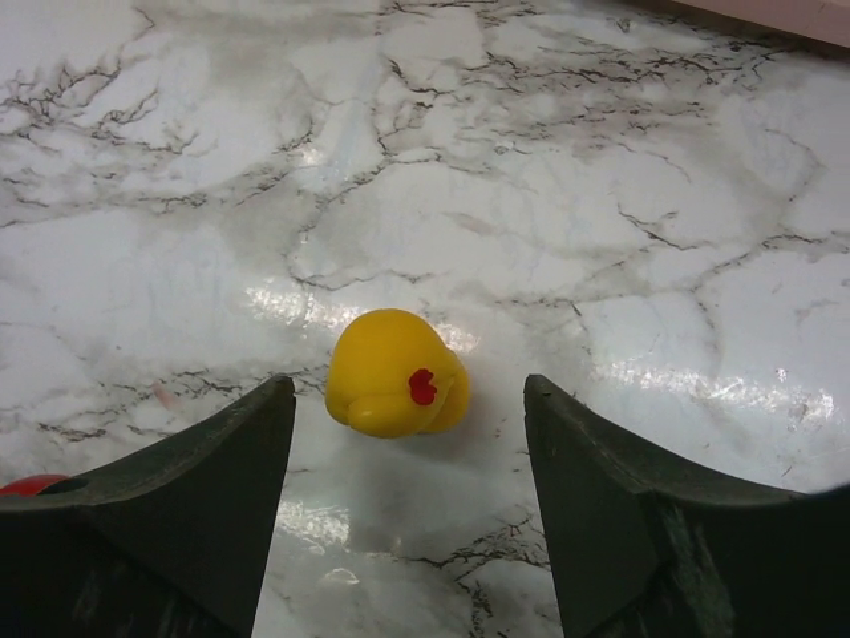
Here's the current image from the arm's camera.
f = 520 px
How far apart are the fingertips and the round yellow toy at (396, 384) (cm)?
1.6cm
